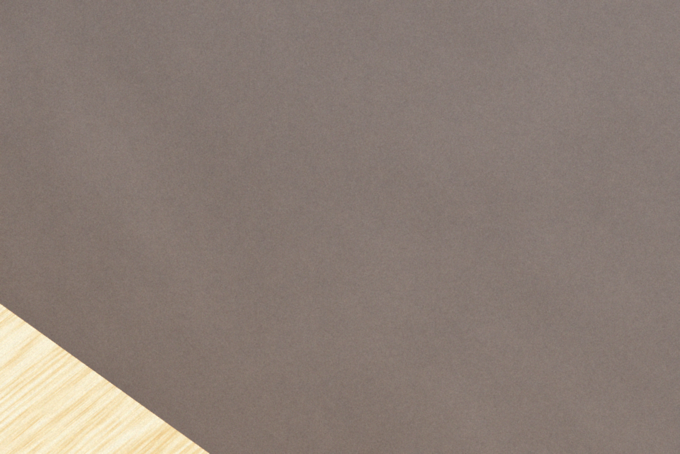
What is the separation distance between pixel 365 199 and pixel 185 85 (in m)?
0.05

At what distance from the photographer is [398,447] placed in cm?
31.4

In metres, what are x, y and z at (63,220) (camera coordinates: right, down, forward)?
(-0.073, -0.002, 0.367)

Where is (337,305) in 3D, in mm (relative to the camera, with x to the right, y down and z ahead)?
(-1, 17, 301)

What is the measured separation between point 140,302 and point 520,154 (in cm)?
15.2

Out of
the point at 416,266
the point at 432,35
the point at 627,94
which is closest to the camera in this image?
the point at 627,94

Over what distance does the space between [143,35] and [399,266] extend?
7.5 cm

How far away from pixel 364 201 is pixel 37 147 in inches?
4.56

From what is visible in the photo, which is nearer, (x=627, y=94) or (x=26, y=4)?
(x=627, y=94)

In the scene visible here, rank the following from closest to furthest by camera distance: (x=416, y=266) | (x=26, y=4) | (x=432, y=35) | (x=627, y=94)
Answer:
(x=627, y=94), (x=432, y=35), (x=416, y=266), (x=26, y=4)

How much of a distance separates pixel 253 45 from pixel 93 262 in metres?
0.12

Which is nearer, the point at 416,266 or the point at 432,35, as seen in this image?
the point at 432,35

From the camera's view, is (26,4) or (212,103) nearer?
(212,103)

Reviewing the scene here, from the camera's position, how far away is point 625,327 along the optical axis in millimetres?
243

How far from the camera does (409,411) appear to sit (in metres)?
0.30

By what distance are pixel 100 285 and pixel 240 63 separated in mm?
114

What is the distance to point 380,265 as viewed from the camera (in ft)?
0.93

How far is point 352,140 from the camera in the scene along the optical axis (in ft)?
0.88

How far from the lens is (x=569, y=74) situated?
0.22 metres

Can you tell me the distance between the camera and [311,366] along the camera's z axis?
321 mm

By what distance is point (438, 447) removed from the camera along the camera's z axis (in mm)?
303

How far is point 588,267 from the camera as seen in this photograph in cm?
24.2

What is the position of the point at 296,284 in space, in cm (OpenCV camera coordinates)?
(-1.0, 1.3, 30.7)
